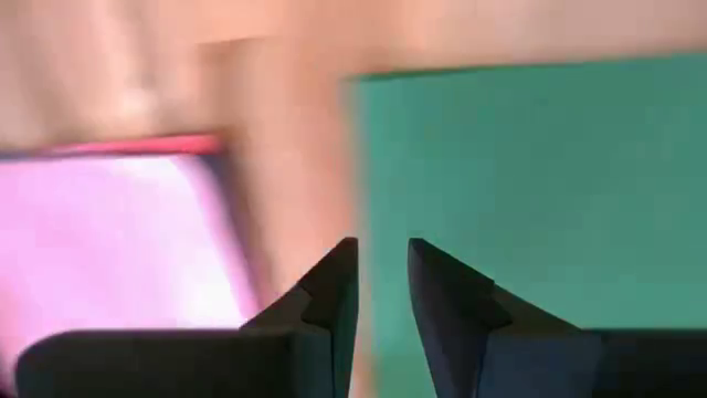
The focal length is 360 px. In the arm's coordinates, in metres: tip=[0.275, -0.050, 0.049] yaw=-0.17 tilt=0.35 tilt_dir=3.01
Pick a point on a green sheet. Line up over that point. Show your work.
Green sheet: at (530, 176)
Going straight down, the gripper lands at: (421, 194)
Error right in the picture ≈ 0.043 m
Error up in the picture ≈ 0.014 m
Picture right, in the arm's axes = (cos(yaw), sin(yaw)) = (cos(-0.17), sin(-0.17)) = (0.986, -0.169)
Picture up, in the arm's axes = (-sin(yaw), cos(yaw)) = (0.169, 0.986)
Move = error right × picture right + error up × picture up = 0.043 × (0.986, -0.169) + 0.014 × (0.169, 0.986) = (0.045, 0.007) m
Target = tip + move = (0.275, -0.050) + (0.045, 0.007) = (0.320, -0.043) m
Distance to move = √(0.045² + 0.007²) = 0.046 m
Lined up before moving (within 0.02 m)? 0.046 ≥ 0.02, so no
